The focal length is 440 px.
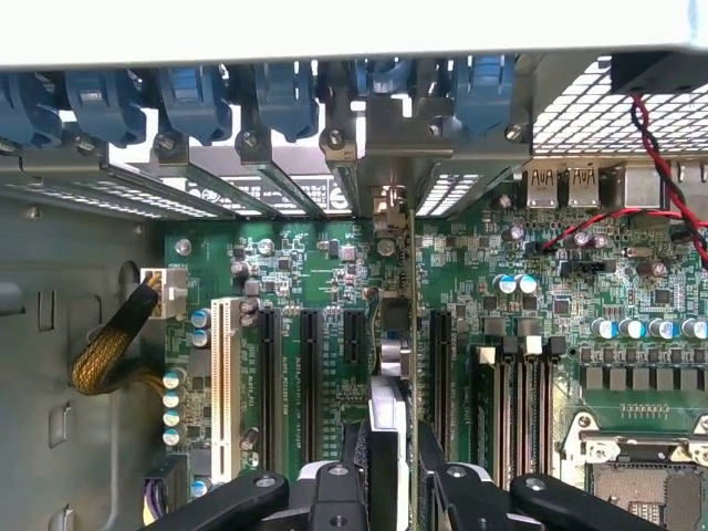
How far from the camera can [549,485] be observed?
9.9 centimetres

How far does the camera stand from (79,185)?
0.124m

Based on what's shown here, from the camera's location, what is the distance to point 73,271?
0.165 m

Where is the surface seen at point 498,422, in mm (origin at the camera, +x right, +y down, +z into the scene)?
(66, 69, 198)

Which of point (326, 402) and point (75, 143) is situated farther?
point (326, 402)

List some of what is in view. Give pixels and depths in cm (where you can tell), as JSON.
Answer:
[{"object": "gpu", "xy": [412, 321]}, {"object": "blue clips", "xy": [282, 94], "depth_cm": 8.9}, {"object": "motherboard", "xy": [520, 332], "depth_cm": 20.4}]

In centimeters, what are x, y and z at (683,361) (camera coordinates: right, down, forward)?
(15.4, 4.2, 20.1)

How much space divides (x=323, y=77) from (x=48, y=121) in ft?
0.210

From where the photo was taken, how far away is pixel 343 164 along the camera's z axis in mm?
105

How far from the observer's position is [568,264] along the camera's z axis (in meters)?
0.204

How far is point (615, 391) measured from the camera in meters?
0.203

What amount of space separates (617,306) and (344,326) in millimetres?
129

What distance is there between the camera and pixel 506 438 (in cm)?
20.2

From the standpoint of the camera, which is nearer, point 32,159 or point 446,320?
point 32,159

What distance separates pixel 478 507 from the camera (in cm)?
9.2

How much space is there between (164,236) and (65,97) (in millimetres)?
122

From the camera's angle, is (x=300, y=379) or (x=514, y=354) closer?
(x=514, y=354)

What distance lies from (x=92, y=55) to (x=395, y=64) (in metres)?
0.055
